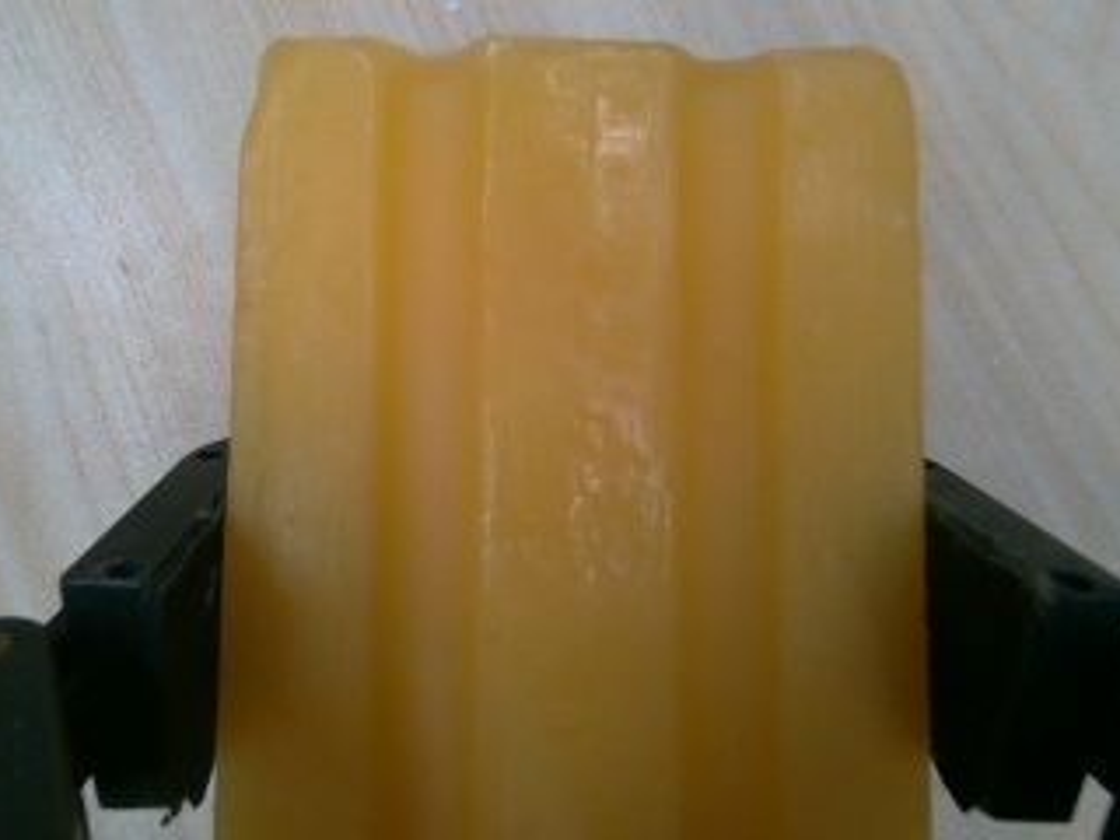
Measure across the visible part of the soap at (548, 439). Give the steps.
Actual size: about 6.5 cm
Edges: (232, 439), (922, 439)
Size in pixels = 922 - 232 = 690 px
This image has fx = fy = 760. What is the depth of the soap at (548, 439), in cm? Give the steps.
Distance = focal length * actual size / size in pixels = 760 * 6.5 / 690 = 7.2 cm
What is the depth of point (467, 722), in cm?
6.9
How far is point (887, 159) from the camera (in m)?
0.08
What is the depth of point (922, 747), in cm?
7.2
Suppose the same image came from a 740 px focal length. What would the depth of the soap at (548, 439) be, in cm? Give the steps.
Distance = focal length * actual size / size in pixels = 740 * 6.5 / 690 = 7.0 cm
